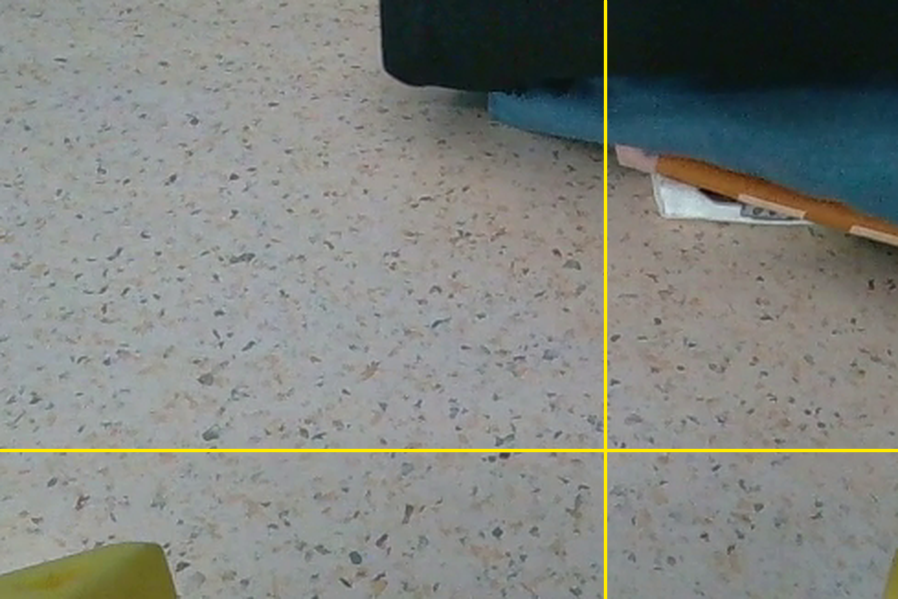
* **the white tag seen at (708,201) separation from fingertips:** 168 mm
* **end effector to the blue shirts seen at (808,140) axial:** 132 mm
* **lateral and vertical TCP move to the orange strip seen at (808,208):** right 86 mm; up 5 mm
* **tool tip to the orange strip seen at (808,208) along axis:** 140 mm
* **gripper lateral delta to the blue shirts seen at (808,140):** right 79 mm
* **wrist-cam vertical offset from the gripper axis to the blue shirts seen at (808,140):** up 27 mm
